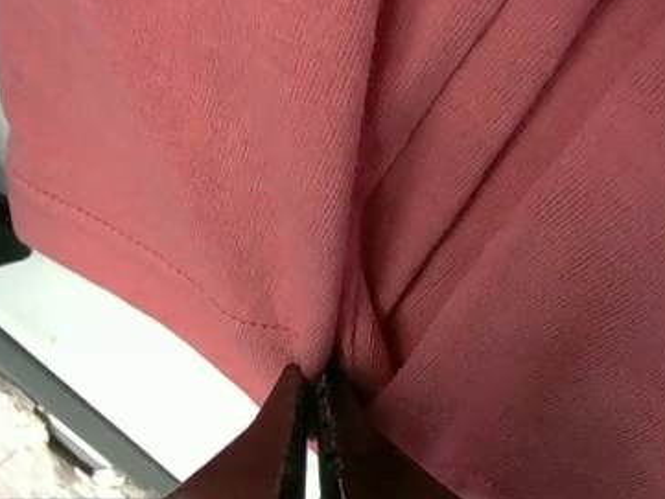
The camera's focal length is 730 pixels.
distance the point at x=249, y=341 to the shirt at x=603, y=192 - 7.6 cm
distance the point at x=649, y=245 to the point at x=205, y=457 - 14.1 cm
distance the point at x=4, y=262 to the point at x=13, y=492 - 13.4 cm
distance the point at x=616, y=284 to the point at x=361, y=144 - 4.3 cm
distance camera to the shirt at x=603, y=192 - 9.5 cm
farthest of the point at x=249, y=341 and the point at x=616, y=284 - The point at x=249, y=341
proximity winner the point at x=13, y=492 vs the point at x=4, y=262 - The point at x=4, y=262
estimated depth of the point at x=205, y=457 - 19.8 cm
